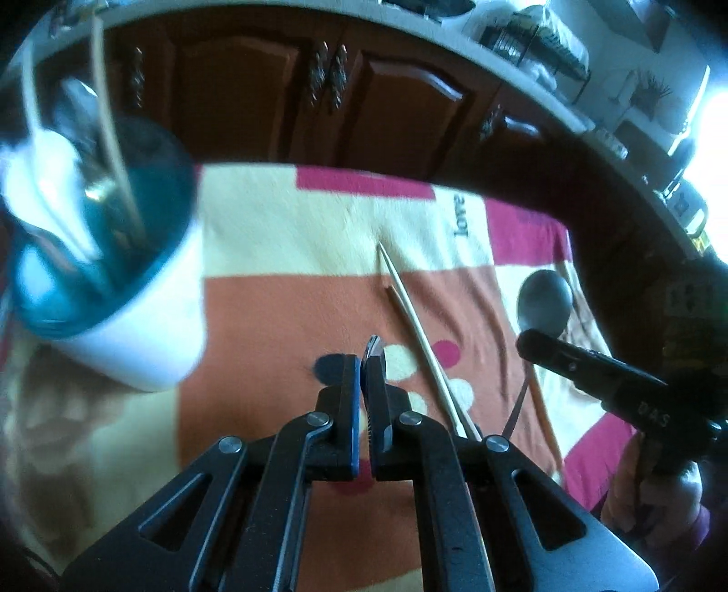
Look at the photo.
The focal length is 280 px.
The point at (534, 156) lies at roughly 66 centimeters from the camera.
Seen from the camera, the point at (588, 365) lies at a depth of 11 centimeters.
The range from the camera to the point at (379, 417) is 8 centimeters.
